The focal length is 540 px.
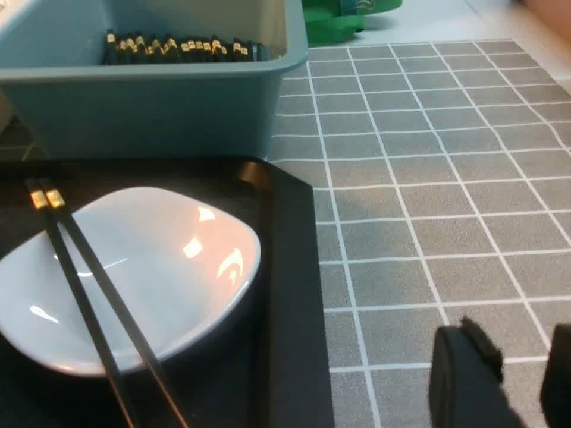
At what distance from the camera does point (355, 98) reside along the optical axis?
1.702 ft

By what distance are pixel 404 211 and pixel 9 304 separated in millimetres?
252

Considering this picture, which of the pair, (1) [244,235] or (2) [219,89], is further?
(2) [219,89]

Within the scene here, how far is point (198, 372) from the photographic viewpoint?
28.0cm

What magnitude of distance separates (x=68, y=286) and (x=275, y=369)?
0.13 m

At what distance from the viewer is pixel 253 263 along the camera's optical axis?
295mm

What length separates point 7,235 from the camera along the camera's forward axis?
1.225 ft

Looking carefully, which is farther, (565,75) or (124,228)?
(565,75)

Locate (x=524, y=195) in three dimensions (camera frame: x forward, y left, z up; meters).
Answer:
(0.392, -0.177, 0.014)

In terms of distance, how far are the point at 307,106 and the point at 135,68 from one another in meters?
0.19

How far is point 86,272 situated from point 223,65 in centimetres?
15.7

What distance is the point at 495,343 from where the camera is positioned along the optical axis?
0.29 metres

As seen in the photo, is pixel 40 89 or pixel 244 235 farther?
pixel 40 89

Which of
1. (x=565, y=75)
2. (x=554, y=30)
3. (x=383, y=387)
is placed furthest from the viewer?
(x=554, y=30)

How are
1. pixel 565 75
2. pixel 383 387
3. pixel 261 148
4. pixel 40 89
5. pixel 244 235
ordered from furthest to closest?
pixel 565 75 > pixel 261 148 > pixel 40 89 > pixel 244 235 > pixel 383 387

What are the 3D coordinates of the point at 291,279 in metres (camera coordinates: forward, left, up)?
(0.294, -0.003, -0.036)

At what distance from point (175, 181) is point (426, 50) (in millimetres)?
344

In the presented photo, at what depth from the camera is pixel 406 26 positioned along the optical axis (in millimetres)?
664

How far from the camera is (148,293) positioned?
31.4cm

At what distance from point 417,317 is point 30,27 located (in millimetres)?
376

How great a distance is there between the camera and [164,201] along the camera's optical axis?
13.49 inches

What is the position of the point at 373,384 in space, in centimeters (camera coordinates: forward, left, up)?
(27.4, -4.5, -8.7)

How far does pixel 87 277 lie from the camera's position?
1.021 feet
